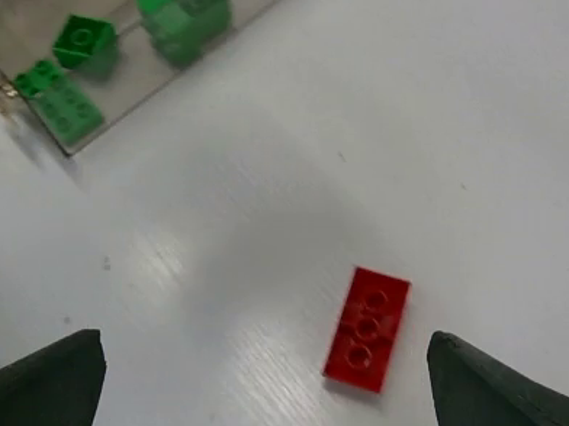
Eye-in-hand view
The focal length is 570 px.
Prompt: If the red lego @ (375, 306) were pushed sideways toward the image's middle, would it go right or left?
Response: Left.

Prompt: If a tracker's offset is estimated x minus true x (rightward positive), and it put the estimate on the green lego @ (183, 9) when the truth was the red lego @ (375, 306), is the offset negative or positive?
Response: Negative.

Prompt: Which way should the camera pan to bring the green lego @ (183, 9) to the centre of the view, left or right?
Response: Left.

